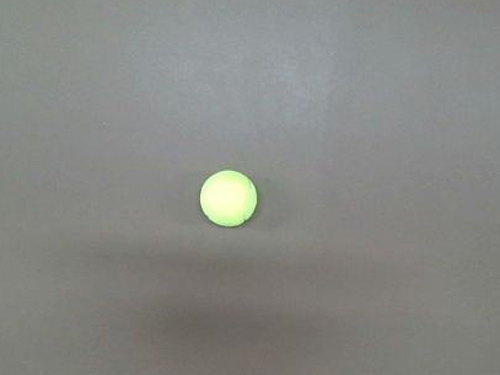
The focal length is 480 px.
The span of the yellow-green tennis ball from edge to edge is 6.5 cm.
